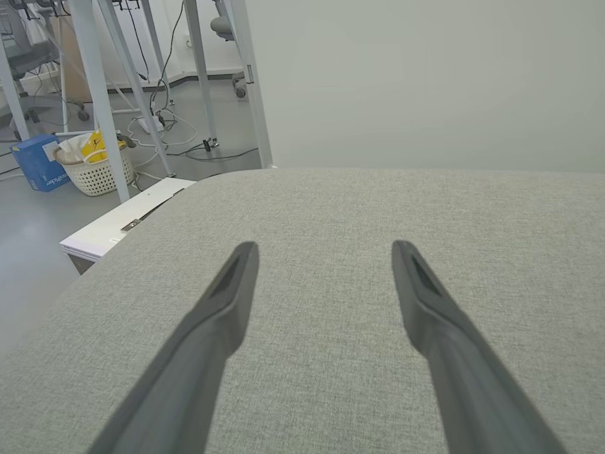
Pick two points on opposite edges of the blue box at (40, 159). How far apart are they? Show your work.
Actual span: about 21.9 cm
Opposite edges: (32, 138), (52, 188)
Span in pixels = sqrt((52 - 32)^2 + (188 - 138)^2) = 54 px
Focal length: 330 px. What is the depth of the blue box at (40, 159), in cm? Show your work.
Distance from the camera = focal length * actual span / span in pixels = 330 * 21.9 / 54 = 133.8 cm
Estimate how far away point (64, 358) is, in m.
0.24
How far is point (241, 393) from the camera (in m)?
0.20
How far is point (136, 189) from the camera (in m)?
1.35
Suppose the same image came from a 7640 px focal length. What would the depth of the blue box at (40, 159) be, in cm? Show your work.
Distance from the camera = focal length * actual span / span in pixels = 7640 * 21.9 / 54 = 3098.4 cm
